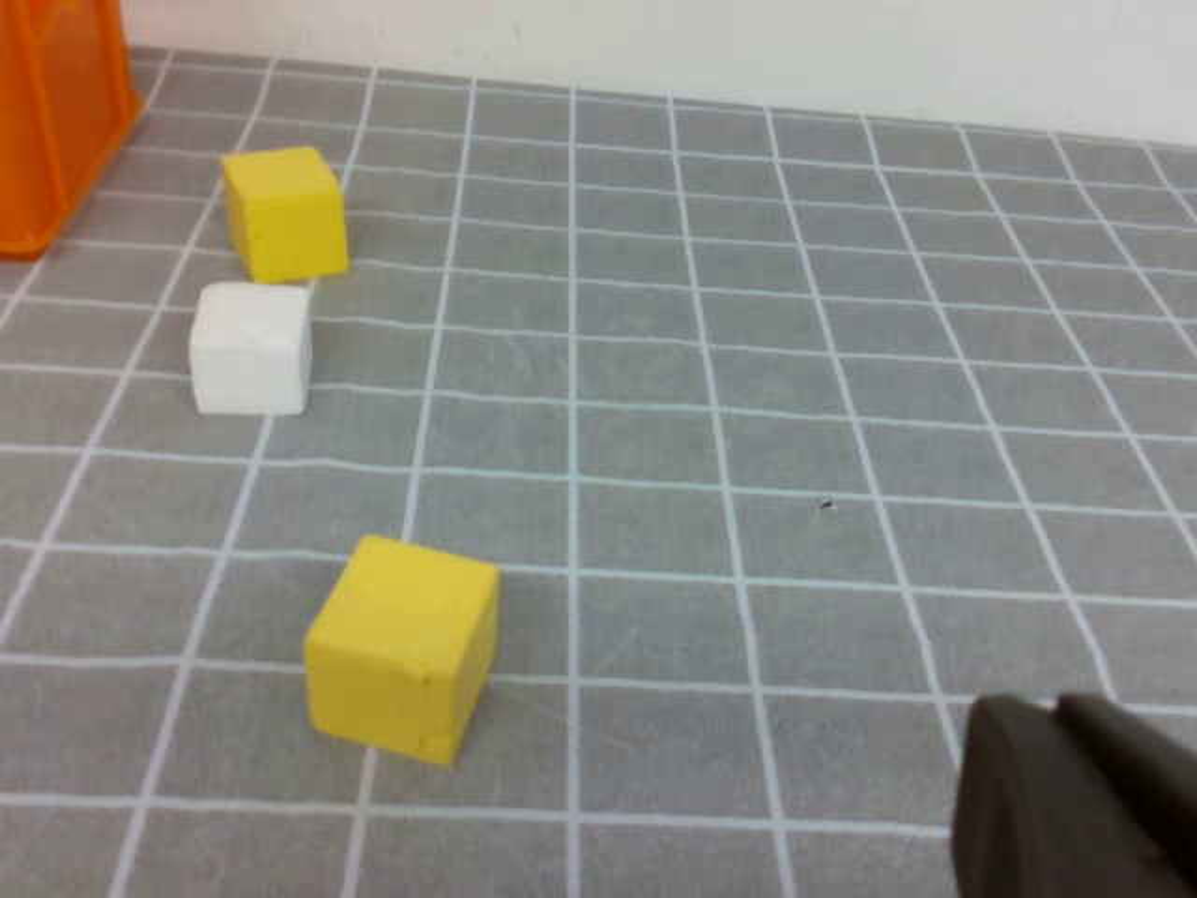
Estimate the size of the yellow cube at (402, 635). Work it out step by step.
Real size ≈ 4.7 cm
Edge pixels: (372, 744), (426, 549)
Size in the image = √((426 - 372)² + (744 - 549)²) = 202 px
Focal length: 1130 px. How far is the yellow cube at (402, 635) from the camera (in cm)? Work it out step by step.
Depth = focal length × real size / size in the image = 1130 × 4.7 / 202 = 26.3 cm
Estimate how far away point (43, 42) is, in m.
0.378
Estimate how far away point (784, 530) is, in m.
0.342
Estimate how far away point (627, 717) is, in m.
0.284
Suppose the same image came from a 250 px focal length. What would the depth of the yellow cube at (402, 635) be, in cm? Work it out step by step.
Depth = focal length × real size / size in the image = 250 × 4.7 / 202 = 5.8 cm
